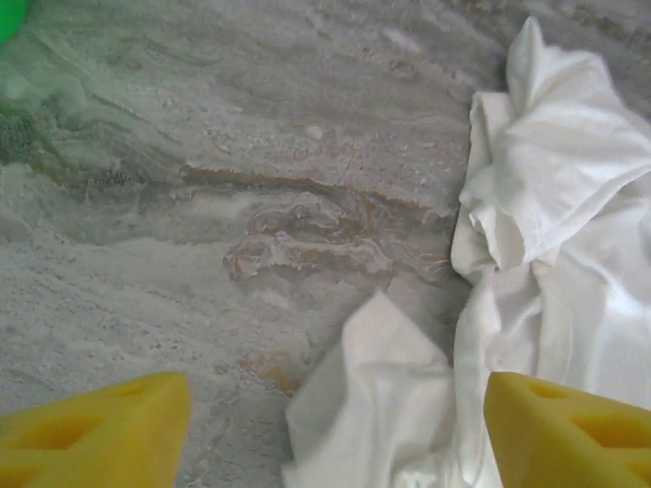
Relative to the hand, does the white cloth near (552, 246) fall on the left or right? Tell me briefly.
Looks like right.

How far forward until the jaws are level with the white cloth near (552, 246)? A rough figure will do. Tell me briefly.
The white cloth near (552, 246): 0.18 metres.

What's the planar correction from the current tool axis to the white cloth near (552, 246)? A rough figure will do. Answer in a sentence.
Go 0.15 metres to the right and 0.05 metres down.

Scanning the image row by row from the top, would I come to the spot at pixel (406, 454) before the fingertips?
No.

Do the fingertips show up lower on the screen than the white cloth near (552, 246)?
Yes.

